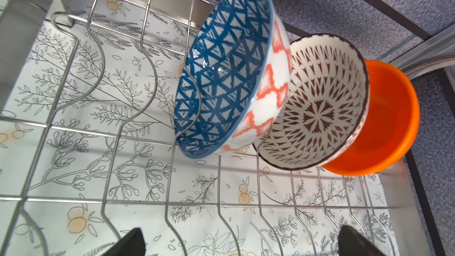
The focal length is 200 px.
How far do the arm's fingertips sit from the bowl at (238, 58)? 143 mm
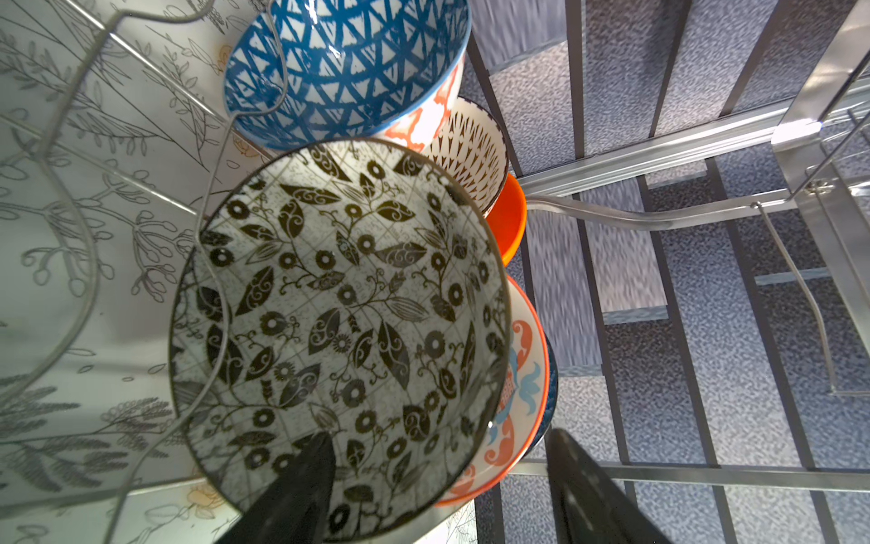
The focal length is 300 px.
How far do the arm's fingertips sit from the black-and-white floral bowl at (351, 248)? 78 mm
